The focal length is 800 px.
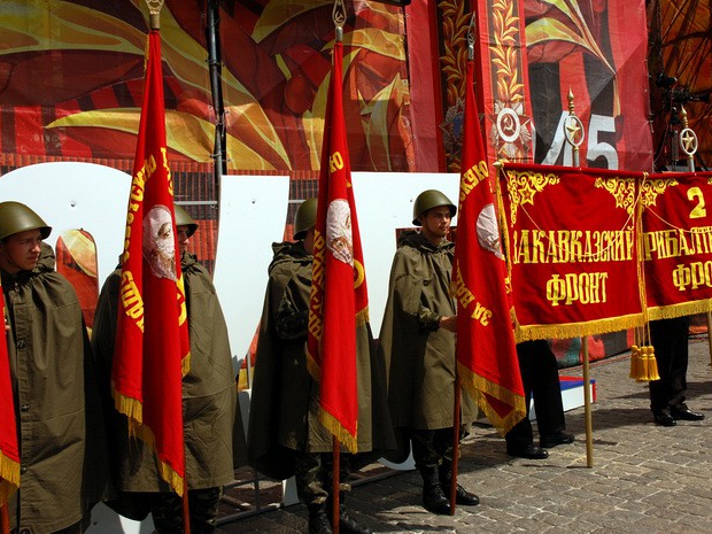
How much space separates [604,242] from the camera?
6.48 m

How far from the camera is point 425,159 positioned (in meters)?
9.56

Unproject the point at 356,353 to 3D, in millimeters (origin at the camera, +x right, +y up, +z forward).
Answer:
(4, -518, 4809)

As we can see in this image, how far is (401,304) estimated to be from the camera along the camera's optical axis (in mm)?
5293

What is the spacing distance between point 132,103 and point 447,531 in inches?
185

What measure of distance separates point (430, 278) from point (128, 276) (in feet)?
7.22

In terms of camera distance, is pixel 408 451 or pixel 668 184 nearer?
pixel 408 451

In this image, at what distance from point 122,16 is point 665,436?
6.08 metres

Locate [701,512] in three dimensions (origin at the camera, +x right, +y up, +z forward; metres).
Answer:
(2.16, -1.54, 4.99)

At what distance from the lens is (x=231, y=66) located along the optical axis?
312 inches

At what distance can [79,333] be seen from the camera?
384cm

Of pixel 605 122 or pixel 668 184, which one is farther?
pixel 605 122

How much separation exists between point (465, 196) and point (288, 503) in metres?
2.44

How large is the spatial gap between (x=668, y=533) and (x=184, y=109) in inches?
215

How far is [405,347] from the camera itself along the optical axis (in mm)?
5324

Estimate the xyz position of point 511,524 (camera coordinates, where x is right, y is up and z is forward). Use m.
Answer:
(0.97, -1.60, 4.96)

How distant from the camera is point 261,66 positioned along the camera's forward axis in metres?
8.16

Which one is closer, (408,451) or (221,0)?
(408,451)

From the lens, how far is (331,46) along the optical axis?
8.65m

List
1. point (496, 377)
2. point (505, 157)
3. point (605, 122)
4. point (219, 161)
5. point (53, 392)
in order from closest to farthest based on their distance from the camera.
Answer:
point (53, 392) → point (496, 377) → point (219, 161) → point (505, 157) → point (605, 122)

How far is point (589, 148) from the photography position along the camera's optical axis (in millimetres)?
10924

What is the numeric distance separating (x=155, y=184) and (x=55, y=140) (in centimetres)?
328

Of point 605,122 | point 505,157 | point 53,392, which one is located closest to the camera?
point 53,392
